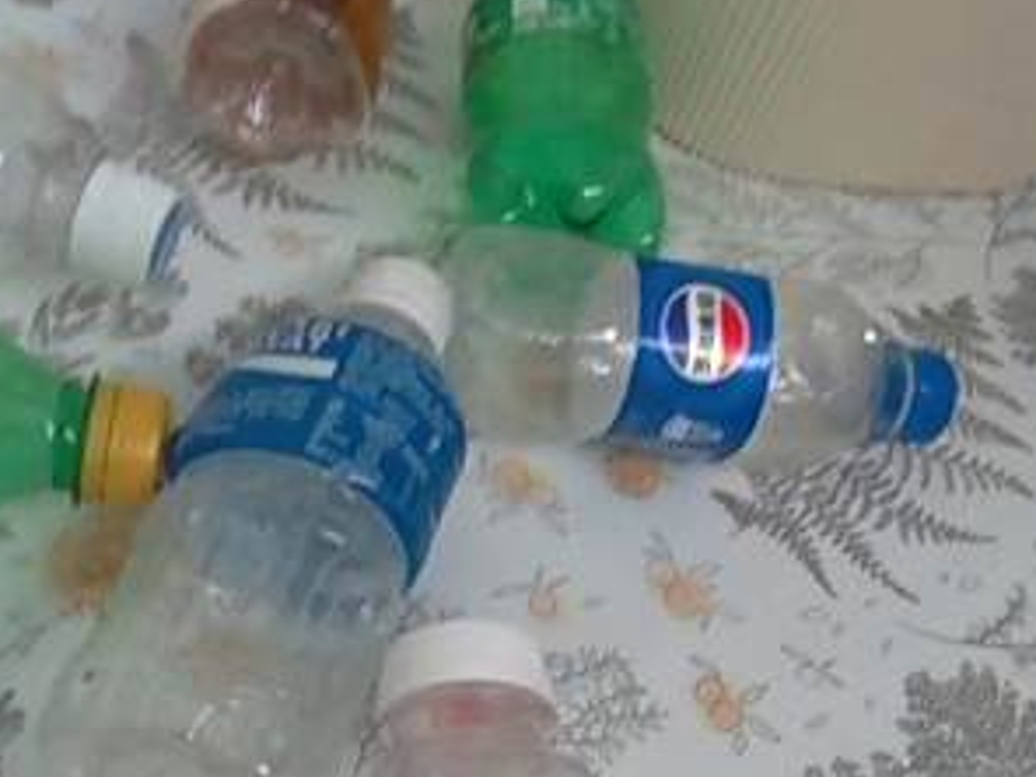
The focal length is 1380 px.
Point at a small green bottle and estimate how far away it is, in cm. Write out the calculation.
Pixel: (558, 89)
Edge pixels: (463, 85), (648, 78)
Size in pixels = √((648 − 463)² + (85 − 78)²) = 185 px
Physical size ≈ 5.8 cm
Depth = focal length × physical size / size in pixels = 1380 × 5.8 / 185 = 43.3 cm
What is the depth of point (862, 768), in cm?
38.4
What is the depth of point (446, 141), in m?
0.469
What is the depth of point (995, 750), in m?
0.401
